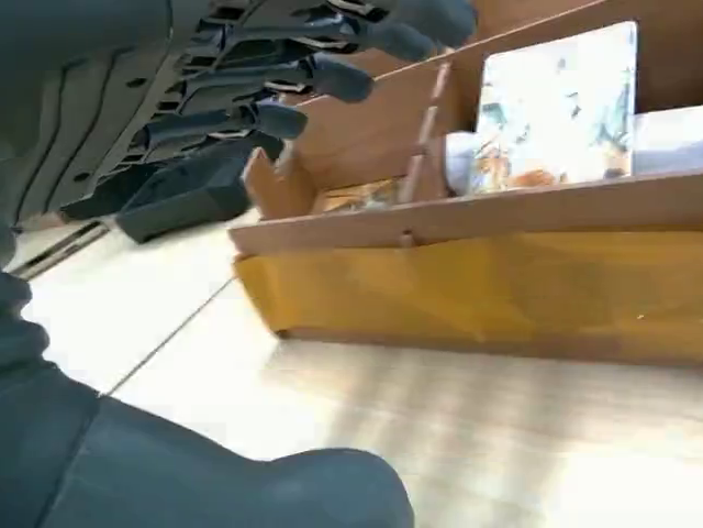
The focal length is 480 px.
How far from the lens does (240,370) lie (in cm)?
25.4

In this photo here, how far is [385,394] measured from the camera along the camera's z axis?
197mm

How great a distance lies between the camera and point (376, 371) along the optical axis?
0.211 metres

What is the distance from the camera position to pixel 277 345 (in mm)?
259

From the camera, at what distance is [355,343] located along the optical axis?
23.1cm

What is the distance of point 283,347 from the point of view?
25.5cm

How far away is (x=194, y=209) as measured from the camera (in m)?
0.488

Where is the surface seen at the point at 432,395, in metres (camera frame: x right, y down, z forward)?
(0.032, 0.052, 0.188)

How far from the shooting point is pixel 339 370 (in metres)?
0.222

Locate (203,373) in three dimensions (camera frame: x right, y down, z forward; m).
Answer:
(-0.082, 0.061, 0.266)

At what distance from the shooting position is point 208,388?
0.250m

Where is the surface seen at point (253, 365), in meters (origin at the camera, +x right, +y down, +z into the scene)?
(-0.052, 0.054, 0.252)
